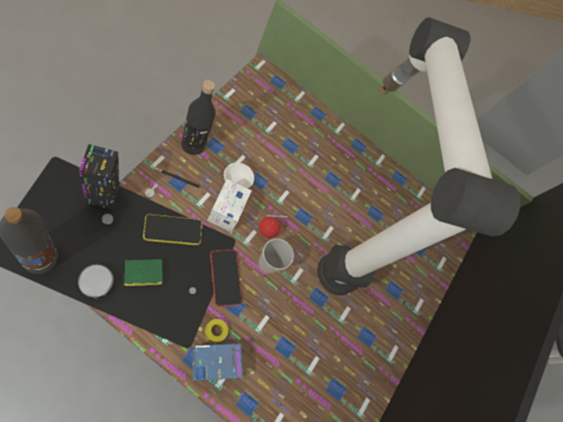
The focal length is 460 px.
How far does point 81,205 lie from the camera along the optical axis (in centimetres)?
123.1

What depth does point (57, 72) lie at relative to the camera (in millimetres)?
2304

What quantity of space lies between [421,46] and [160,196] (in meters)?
0.81

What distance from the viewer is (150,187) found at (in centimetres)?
131.4

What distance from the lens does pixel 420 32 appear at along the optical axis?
1.19m

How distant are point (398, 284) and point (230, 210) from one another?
1.917ft

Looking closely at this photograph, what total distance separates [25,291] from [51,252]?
1.00 m

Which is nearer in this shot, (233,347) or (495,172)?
(233,347)

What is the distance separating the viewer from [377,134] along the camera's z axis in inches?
62.47

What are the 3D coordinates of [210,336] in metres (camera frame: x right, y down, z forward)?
(-0.187, 0.330, 1.193)

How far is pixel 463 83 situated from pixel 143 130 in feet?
5.64

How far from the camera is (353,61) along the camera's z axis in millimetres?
1429

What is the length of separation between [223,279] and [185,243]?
0.15 meters

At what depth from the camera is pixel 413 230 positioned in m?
0.96

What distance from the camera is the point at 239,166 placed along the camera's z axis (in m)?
1.40

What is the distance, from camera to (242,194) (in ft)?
4.25

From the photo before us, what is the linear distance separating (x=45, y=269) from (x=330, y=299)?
78.5 centimetres

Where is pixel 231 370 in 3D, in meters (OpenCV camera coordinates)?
(-0.125, 0.399, 1.136)

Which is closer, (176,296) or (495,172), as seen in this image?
(176,296)

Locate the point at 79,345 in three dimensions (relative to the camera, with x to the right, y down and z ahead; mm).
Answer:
(-850, 569, 1873)
